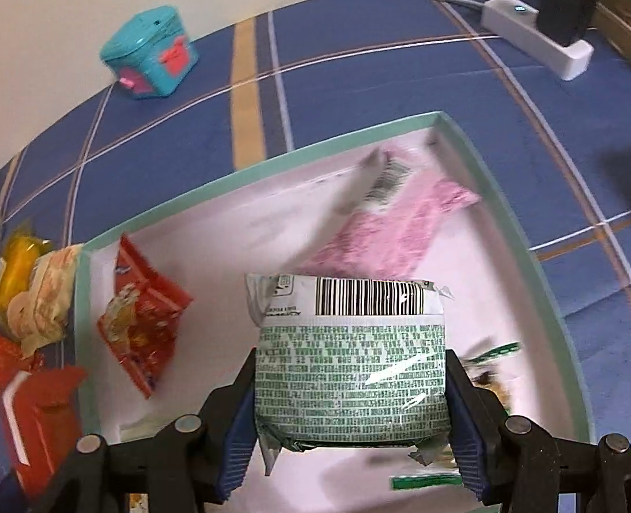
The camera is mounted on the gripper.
I want to know how far the green packet seen at 351,374 is from the camera.
The depth is 0.094 m.
What is the depth value of the spot at 339,129?
Close to 0.259 m.
Between the spot at 173,336 and the green packet seen at 351,374, how far is it?
Just about 0.163 m.
Distance of the spot at 350,363 from the lens?
The camera is 0.096 m from the spot at 350,363.
How far does the spot at 177,89 lie from the point of view of this shot?
I'd say 0.343 m.
